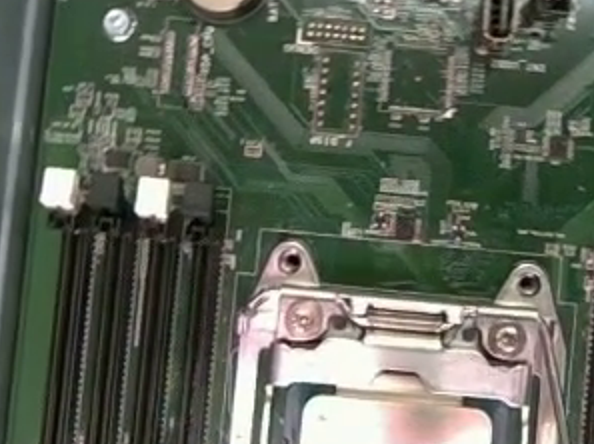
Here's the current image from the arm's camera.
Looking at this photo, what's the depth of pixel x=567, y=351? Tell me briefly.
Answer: Pixel x=567, y=351 appears at a camera distance of 18.2 cm.
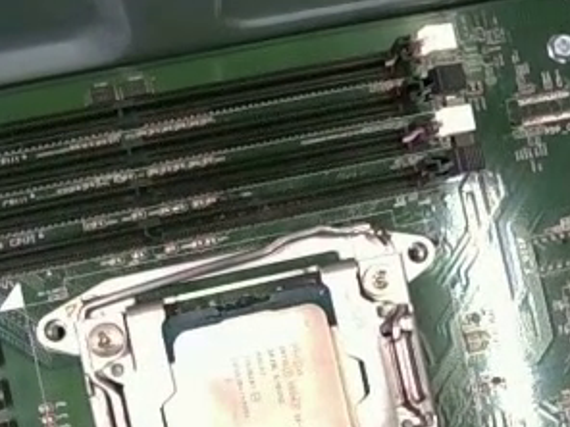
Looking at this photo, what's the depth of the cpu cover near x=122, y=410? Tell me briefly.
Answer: The cpu cover near x=122, y=410 appears at a camera distance of 18.3 cm.
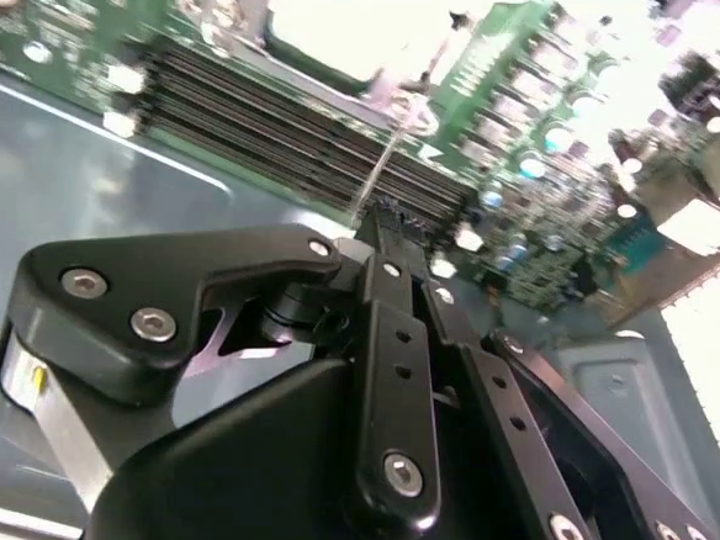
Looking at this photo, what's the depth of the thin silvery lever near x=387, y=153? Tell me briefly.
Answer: The thin silvery lever near x=387, y=153 appears at a camera distance of 20.2 cm.
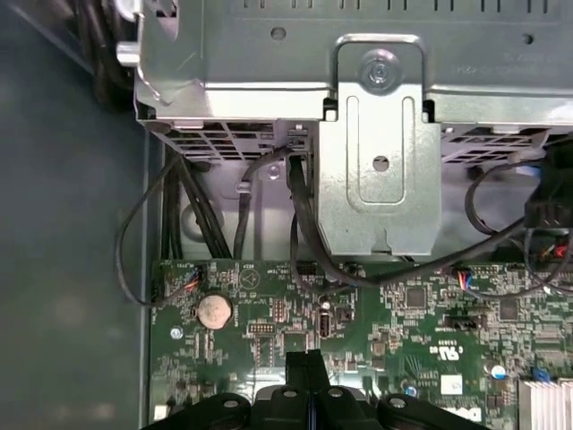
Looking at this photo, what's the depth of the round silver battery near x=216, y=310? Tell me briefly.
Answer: The round silver battery near x=216, y=310 appears at a camera distance of 21.1 cm.
